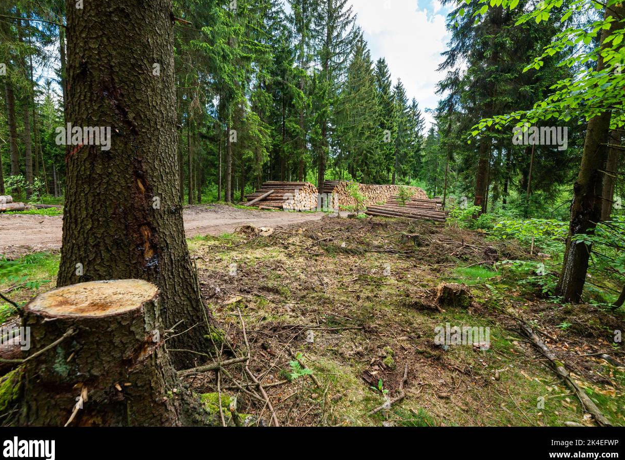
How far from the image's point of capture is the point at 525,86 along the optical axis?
34.6ft

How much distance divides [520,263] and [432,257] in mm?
1928

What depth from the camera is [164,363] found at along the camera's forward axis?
158cm

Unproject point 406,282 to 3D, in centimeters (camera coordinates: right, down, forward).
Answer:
(191, 106, 503)

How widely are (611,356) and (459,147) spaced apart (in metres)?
12.3

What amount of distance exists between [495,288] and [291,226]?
266 inches

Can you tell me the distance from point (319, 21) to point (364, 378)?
22939 millimetres

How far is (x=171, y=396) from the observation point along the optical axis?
153 centimetres

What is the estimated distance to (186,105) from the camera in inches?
505

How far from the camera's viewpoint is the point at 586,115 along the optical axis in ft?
11.2

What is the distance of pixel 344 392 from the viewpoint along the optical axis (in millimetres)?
2321

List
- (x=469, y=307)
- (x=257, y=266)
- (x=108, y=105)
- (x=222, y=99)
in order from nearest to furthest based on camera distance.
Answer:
(x=108, y=105) < (x=469, y=307) < (x=257, y=266) < (x=222, y=99)

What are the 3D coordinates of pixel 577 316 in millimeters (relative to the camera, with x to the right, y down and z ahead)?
(3823, 1243, 3613)

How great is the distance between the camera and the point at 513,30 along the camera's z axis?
10.3 metres

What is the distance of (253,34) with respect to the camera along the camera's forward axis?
16.7 m

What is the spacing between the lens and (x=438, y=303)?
401cm

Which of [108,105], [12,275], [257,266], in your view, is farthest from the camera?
[257,266]

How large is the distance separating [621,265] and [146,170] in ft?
18.0

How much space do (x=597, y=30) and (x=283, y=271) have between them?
18.8 feet

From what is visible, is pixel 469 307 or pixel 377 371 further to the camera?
pixel 469 307

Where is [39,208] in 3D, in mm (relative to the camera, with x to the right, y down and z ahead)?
(-11838, -937, 10608)

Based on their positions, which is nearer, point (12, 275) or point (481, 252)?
point (12, 275)
